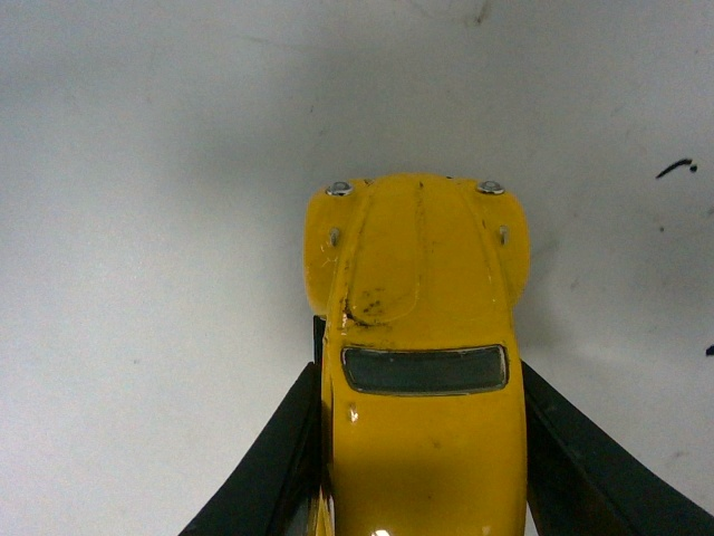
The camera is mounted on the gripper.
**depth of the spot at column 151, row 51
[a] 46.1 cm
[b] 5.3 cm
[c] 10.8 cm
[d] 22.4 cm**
c

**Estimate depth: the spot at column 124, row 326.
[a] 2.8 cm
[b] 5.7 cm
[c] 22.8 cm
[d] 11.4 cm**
d

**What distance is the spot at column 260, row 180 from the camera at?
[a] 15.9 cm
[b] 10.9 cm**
b

